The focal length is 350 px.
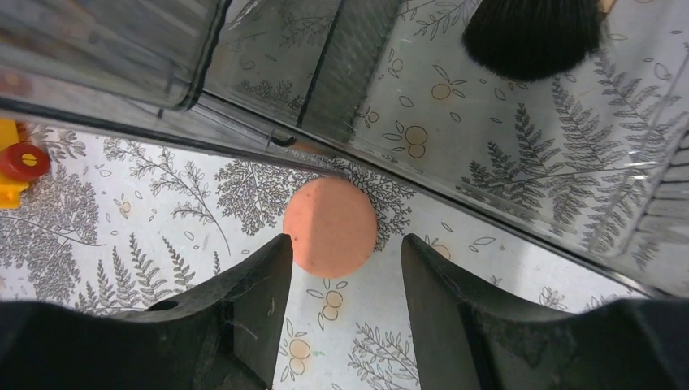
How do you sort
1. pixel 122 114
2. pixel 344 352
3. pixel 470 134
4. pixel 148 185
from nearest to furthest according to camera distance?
1. pixel 122 114
2. pixel 470 134
3. pixel 344 352
4. pixel 148 185

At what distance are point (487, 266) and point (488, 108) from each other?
74 millimetres

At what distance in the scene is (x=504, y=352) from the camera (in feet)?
0.17

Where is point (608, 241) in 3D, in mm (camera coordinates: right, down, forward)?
(110, 18, 147)

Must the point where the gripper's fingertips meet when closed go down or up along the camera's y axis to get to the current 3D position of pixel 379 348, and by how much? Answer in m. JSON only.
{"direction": "down", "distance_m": 0.059}

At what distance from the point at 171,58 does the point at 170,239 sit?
0.18 m

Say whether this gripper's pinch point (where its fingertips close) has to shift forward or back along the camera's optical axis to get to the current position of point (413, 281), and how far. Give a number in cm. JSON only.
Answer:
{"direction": "back", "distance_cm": 2.8}

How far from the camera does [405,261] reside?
13.8 cm

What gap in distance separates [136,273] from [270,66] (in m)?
0.17

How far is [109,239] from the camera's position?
0.25 metres

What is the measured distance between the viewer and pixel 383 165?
0.18m

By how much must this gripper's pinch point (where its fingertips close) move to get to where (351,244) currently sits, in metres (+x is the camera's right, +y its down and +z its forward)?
(0.003, 0.005, 0.031)

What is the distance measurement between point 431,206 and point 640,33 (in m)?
0.11

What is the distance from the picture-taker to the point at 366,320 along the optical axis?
18.2cm

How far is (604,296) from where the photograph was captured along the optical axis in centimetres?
14.7

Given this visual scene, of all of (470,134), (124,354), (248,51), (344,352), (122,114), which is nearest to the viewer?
(124,354)

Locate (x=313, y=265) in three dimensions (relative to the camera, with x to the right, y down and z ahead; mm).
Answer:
(-18, 35, 185)

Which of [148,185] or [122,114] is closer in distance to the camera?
[122,114]

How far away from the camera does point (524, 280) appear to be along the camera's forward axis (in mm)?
158

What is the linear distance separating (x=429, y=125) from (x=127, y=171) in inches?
8.06

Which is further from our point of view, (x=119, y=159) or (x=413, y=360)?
(x=119, y=159)

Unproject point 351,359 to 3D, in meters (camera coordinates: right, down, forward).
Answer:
(0.002, 0.085, 0.185)

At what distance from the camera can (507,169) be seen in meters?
0.16

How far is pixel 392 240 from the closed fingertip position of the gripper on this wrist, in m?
0.04

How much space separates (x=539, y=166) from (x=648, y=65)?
57 millimetres

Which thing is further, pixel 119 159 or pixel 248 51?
pixel 119 159

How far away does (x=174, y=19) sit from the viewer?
0.07 m
